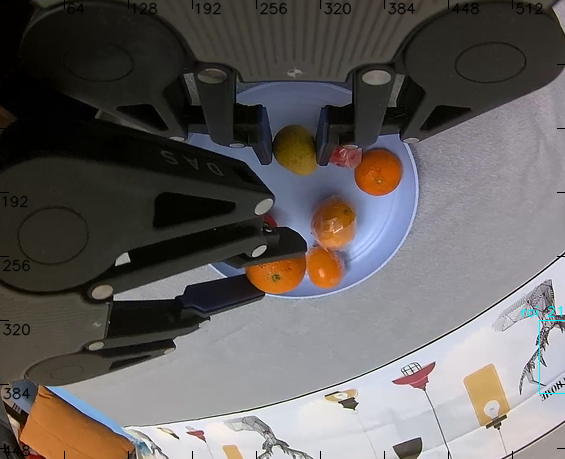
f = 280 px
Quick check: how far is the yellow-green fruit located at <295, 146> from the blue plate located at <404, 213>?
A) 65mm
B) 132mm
B)
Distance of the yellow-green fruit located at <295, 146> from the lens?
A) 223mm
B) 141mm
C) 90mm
B)
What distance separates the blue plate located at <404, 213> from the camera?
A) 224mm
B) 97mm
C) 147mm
A)
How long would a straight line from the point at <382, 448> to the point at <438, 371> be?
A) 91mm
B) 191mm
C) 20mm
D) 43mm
B)
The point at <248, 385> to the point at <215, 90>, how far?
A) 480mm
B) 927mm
A)
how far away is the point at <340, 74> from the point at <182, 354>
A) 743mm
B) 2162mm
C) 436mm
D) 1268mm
C)
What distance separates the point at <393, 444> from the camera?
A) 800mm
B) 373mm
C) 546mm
B)
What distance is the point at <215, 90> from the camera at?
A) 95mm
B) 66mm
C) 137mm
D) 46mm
B)
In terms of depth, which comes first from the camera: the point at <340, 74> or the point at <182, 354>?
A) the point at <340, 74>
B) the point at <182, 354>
A)
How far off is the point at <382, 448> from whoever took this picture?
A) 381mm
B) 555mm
A)
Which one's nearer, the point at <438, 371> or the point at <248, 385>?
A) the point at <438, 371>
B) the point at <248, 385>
A)
